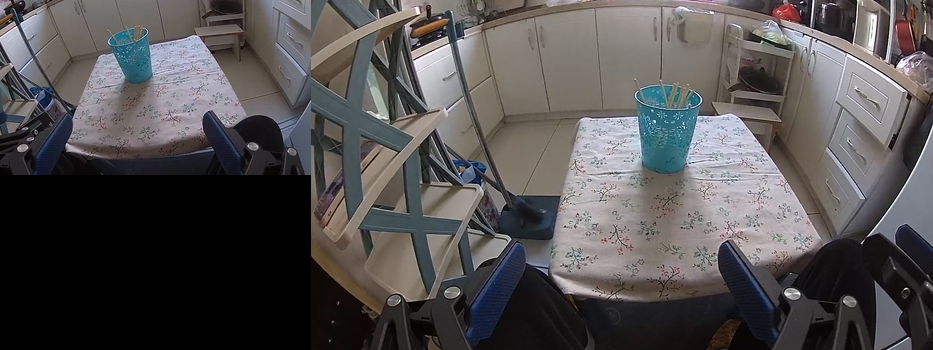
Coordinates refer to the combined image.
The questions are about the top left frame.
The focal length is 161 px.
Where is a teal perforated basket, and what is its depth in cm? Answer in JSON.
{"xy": [132, 57], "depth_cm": 50.0}
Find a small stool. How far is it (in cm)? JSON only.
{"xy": [218, 30], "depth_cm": 110.0}
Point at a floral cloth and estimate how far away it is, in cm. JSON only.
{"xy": [157, 101], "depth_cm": 47.1}
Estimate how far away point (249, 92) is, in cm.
85.9
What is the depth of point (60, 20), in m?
1.559
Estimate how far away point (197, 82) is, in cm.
48.5
